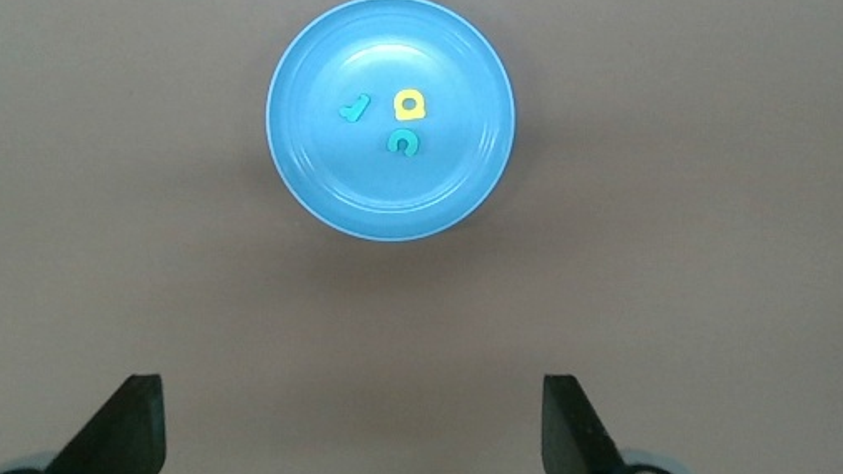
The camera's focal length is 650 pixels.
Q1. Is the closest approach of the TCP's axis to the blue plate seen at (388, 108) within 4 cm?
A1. No

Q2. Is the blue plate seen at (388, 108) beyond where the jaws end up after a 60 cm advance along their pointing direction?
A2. No

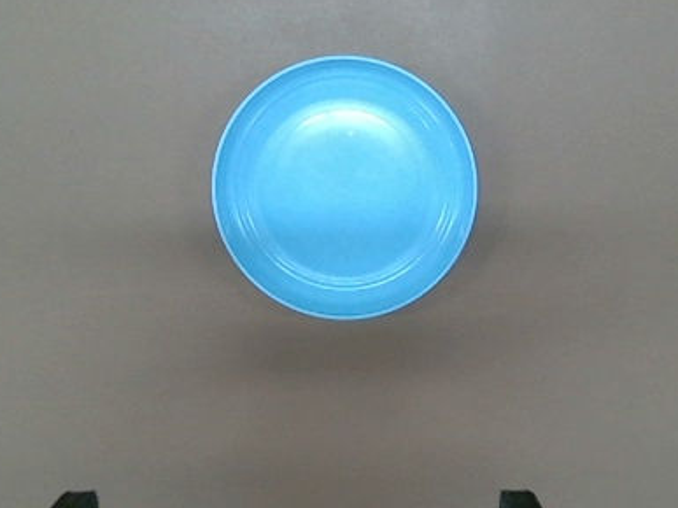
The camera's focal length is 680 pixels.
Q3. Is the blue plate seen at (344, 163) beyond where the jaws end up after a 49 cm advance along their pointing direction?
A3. No

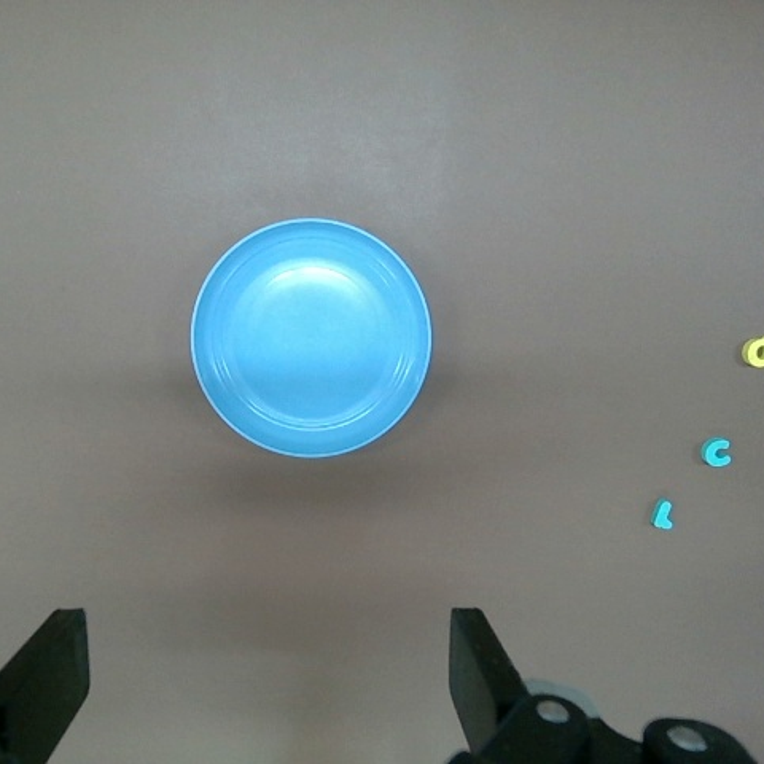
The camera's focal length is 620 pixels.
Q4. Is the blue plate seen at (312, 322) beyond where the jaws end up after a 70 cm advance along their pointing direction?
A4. No

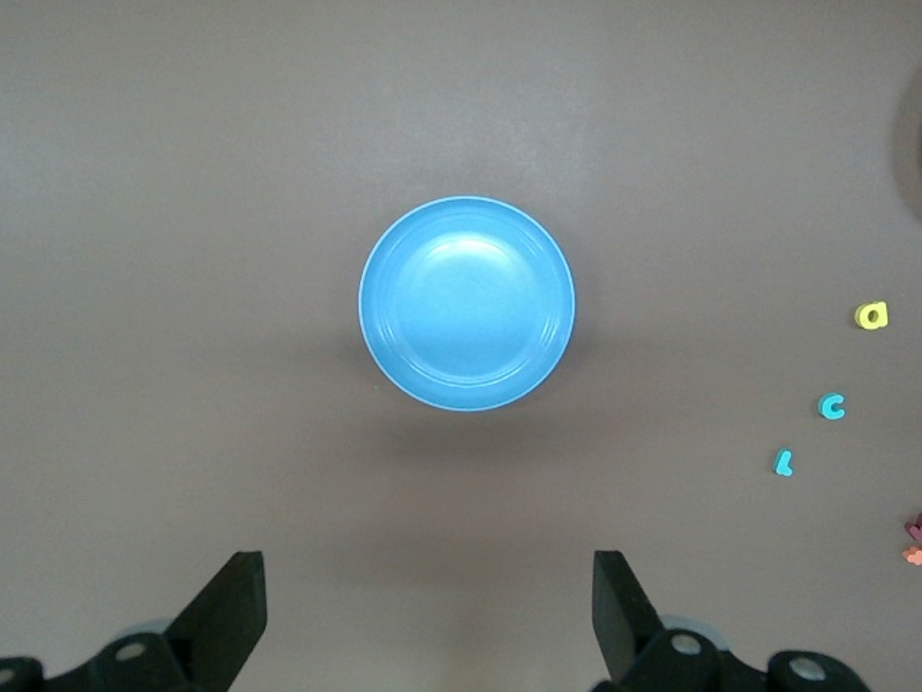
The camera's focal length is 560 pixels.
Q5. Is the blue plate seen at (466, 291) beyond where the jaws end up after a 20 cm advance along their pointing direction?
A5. Yes

